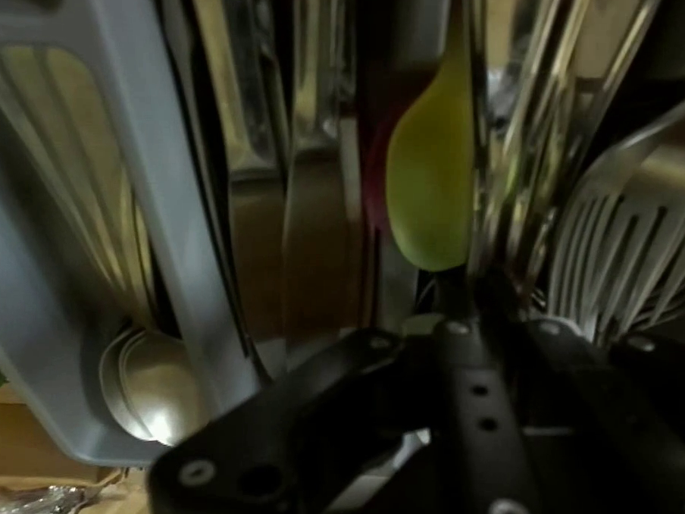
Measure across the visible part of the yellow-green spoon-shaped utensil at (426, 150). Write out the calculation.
Physical span ≈ 2.2 cm
Opposite edges: (387, 150), (473, 150)
Apparent span = 473 − 387 = 86 px
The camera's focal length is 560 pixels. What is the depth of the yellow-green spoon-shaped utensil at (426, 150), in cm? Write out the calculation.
Distance = focal length × physical span ÷ apparent span = 560 × 2.2 ÷ 86 = 14.3 cm
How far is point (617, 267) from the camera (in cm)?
16.8
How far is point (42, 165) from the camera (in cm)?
17.1
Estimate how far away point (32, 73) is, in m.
0.147
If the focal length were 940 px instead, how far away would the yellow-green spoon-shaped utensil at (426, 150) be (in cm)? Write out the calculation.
Distance = focal length × physical span ÷ apparent span = 940 × 2.2 ÷ 86 = 24.0 cm
